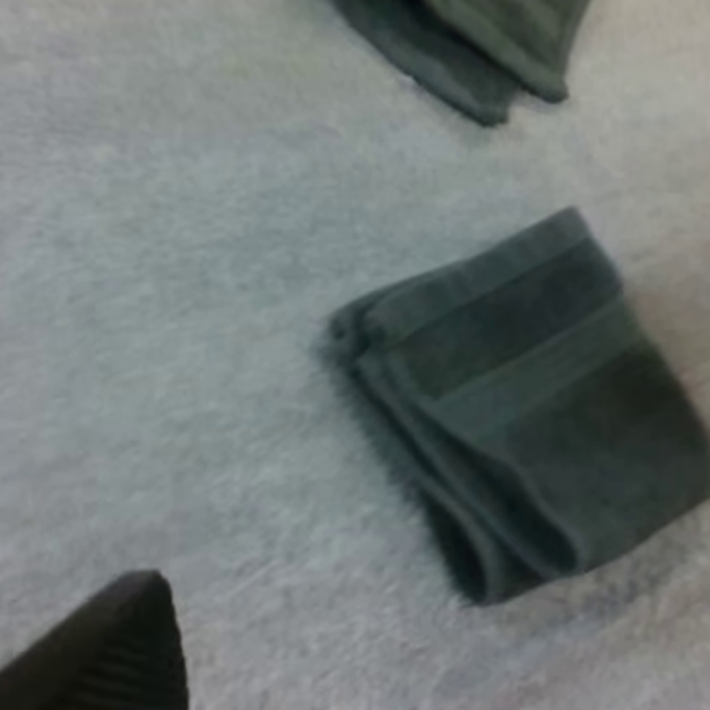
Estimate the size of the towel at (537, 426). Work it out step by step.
True span ≈ 14.3 cm
Endpoints: (450, 267), (610, 560)
Apparent span = √((610 − 450)² + (560 − 267)²) = 334 px
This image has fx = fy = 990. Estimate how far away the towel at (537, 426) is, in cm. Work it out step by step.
Depth = focal length × true span ÷ apparent span = 990 × 14.3 ÷ 334 = 42.4 cm
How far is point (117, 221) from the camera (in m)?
0.391
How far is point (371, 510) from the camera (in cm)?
37.9
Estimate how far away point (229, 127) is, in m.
0.439
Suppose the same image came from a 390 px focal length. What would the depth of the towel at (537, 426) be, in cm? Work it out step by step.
Depth = focal length × true span ÷ apparent span = 390 × 14.3 ÷ 334 = 16.7 cm
